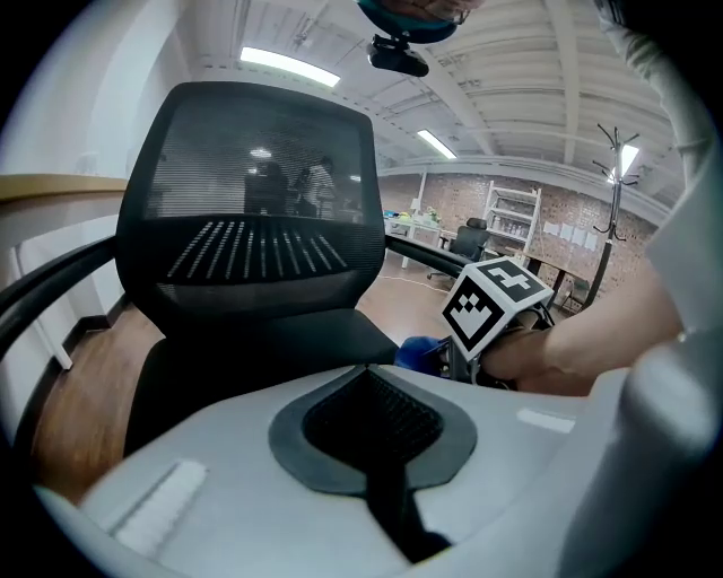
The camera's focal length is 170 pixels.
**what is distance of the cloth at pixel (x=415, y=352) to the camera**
26.2cm

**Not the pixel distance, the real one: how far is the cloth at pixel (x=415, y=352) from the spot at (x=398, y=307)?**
128.1cm

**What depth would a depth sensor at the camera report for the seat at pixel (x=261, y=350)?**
27.2cm

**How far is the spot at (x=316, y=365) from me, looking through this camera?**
27.3cm

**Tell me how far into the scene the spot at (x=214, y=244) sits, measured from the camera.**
21.8cm

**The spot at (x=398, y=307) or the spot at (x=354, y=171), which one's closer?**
The spot at (x=354, y=171)

